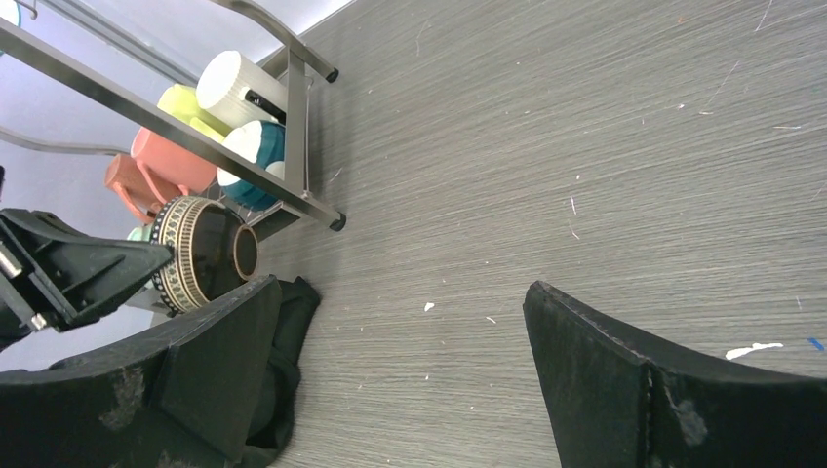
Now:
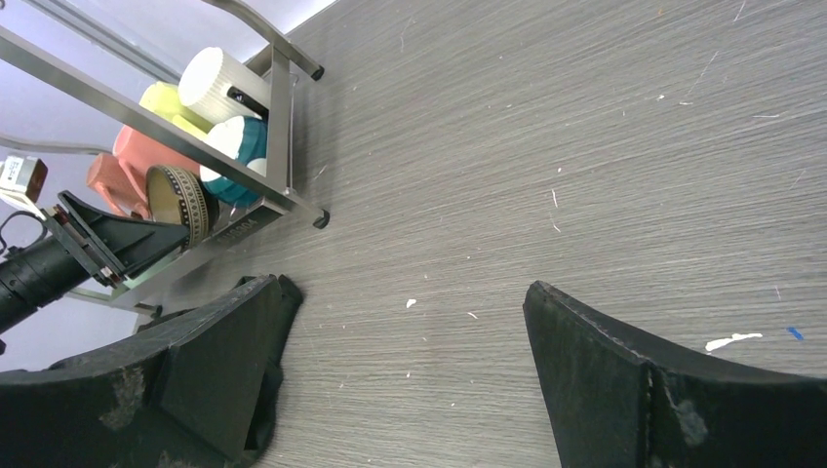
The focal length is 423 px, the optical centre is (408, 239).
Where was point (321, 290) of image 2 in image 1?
[338, 292]
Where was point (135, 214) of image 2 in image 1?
[148, 214]
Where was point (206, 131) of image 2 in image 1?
[224, 134]
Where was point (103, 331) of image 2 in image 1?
[120, 328]
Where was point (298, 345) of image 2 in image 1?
[316, 346]
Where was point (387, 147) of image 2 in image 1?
[404, 151]
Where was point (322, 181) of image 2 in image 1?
[338, 184]
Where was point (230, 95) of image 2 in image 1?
[248, 98]
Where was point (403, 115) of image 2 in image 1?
[419, 119]
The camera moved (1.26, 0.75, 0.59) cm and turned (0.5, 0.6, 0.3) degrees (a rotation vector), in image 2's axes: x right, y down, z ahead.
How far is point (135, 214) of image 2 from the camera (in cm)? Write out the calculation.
Same point in image 1: (148, 214)
Lens distortion: small
Without the rotation = (148, 214) rotated by (-0.5, -0.6, -0.3) degrees = (142, 219)
Shift in x = 142 - 135 = 7 px, too small to triangulate
Estimated depth: about 66.9 cm
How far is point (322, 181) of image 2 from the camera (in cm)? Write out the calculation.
Same point in image 1: (338, 184)
Lens distortion: small
Without the rotation = (338, 184) rotated by (-0.5, -0.6, -0.3) degrees = (333, 188)
Shift in x = 333 - 322 = 11 px
Pixels from centre = 333 - 408 = -75 px
Depth = (focal length * move right - pixels from centre * move ahead) / shift = (423 * 1.26 - (-75) * 0.59) / 11 = (532.98 - (-44.25)) / 11 = 577.23 / 11 = 52.5 cm
